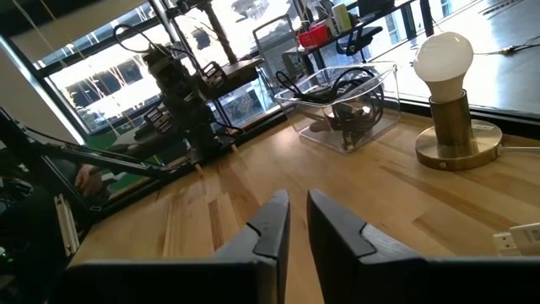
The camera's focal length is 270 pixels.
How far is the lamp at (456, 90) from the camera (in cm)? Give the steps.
True size ≈ 15.4 cm
Edge pixels: (455, 33), (459, 168)
Size in pixels = √((459 − 455)² + (168 − 33)²) = 135 px
Distance = focal length × true size / size in pixels = 270 × 15.4 / 135 = 30.8 cm
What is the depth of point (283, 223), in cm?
7.5
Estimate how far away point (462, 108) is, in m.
0.319
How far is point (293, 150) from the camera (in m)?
0.574
